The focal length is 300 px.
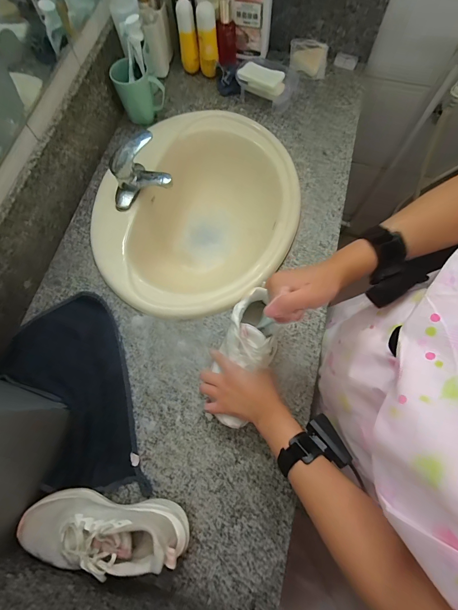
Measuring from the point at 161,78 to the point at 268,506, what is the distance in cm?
98.9

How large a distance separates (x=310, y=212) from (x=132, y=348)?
47.7cm

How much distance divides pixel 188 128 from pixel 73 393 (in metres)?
0.656

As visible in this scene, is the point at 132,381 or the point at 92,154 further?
the point at 92,154

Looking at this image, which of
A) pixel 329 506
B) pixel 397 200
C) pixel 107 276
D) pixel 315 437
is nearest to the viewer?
pixel 329 506

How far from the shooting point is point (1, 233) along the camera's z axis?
1.721 feet

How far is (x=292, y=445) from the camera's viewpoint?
0.392 m

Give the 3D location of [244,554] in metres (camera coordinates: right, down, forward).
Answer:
(0.025, 0.395, 0.480)

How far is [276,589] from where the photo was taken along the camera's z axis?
1.528 ft

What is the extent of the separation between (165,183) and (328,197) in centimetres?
35.9

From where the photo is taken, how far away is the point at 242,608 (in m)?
0.459

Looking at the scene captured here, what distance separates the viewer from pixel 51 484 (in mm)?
492

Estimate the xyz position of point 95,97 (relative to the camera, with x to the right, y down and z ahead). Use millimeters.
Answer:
(-292, -455, 663)

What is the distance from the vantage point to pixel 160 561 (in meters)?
0.401

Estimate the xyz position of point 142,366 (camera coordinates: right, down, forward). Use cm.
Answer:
(-16.5, 11.8, 58.1)

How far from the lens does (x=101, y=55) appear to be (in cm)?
65.3

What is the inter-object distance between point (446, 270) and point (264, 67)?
2.317 ft

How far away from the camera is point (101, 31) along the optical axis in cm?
63.9

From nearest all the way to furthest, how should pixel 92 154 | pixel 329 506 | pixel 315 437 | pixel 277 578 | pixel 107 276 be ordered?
pixel 329 506
pixel 315 437
pixel 277 578
pixel 107 276
pixel 92 154

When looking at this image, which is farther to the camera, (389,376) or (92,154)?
(92,154)

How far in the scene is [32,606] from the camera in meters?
0.381

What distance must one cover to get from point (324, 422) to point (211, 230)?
0.532 meters

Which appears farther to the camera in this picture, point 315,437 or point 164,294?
point 164,294
